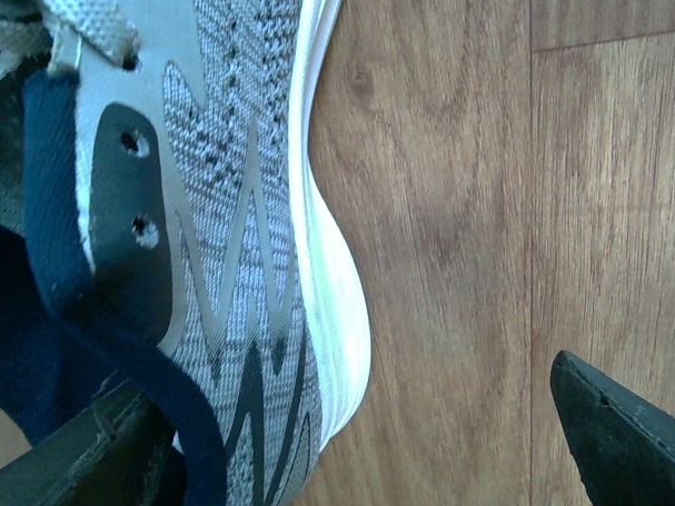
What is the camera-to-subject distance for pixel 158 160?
71mm

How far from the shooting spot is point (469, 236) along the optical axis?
0.154 m

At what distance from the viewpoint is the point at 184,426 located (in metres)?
0.080

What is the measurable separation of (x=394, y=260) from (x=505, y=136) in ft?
0.183

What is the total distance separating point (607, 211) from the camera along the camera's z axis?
142mm

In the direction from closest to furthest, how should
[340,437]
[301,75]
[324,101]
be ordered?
[301,75]
[324,101]
[340,437]

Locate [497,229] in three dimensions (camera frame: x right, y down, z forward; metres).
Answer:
(0.054, -0.008, 0.151)

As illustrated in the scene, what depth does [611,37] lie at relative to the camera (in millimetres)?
130

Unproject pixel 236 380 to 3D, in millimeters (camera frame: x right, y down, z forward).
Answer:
(-21, 26, 89)

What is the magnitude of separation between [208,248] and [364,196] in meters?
0.085

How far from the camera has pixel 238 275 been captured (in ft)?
0.304

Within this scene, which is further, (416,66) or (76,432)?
(416,66)

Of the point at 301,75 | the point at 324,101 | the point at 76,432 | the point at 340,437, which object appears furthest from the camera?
the point at 340,437

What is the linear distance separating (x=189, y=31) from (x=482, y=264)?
0.382 feet

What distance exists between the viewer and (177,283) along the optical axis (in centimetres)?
7.4

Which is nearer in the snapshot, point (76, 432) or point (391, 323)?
point (76, 432)

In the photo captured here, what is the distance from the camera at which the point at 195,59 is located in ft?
0.263

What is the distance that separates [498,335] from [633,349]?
44 millimetres

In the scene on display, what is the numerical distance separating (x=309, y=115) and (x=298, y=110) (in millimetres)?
28

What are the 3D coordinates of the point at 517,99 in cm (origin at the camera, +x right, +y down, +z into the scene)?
(5.6, -4.8, 13.9)

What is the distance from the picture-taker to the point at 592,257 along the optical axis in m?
0.146

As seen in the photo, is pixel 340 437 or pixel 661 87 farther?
pixel 340 437
